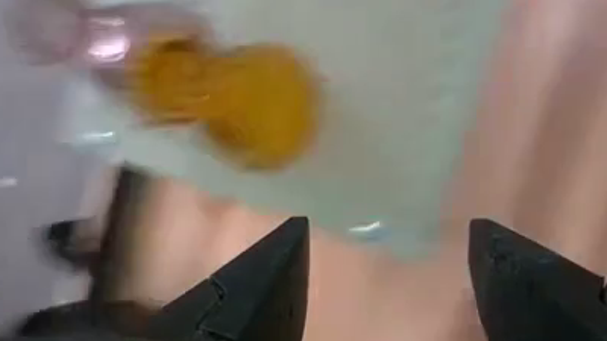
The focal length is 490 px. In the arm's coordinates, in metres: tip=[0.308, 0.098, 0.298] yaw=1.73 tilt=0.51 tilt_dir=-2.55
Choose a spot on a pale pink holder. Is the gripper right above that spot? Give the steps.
Pale pink holder: at (62, 25)
Where the gripper would land: (432, 233)
Offset right in the image: about -0.137 m
Offset up in the image: about 0.085 m
Image right, in the arm's axes = (cos(yaw), sin(yaw)) = (cos(1.73), sin(1.73)) = (-0.159, 0.987)
Image up, in the arm's axes = (-sin(yaw), cos(yaw)) = (-0.987, -0.159)
Move = offset right * image right + offset up * image up = -0.137 * (-0.159, 0.987) + 0.085 * (-0.987, -0.159) = (-0.062, -0.149) m
Goal = tip + move = (0.308, 0.098) + (-0.062, -0.149) = (0.246, -0.051) m
Length of the move = sqrt((-0.062)^2 + (-0.149)^2) = 0.161 m
Lined up (within 0.02 m)? 0.161 >= 0.02, so no
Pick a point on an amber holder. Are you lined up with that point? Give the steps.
Amber holder: at (237, 100)
Where the gripper would land: (432, 233)
Offset right in the image: about -0.091 m
Offset up in the image: about 0.065 m
Image right, in the arm's axes = (cos(yaw), sin(yaw)) = (cos(1.73), sin(1.73)) = (-0.159, 0.987)
Image up, in the arm's axes = (-sin(yaw), cos(yaw)) = (-0.987, -0.159)
Move = offset right * image right + offset up * image up = -0.091 * (-0.159, 0.987) + 0.065 * (-0.987, -0.159) = (-0.050, -0.100) m
Goal = tip + move = (0.308, 0.098) + (-0.050, -0.100) = (0.258, -0.002) m
Length of the move = sqrt((-0.050)^2 + (-0.100)^2) = 0.112 m
Lined up (within 0.02 m)? 0.112 >= 0.02, so no
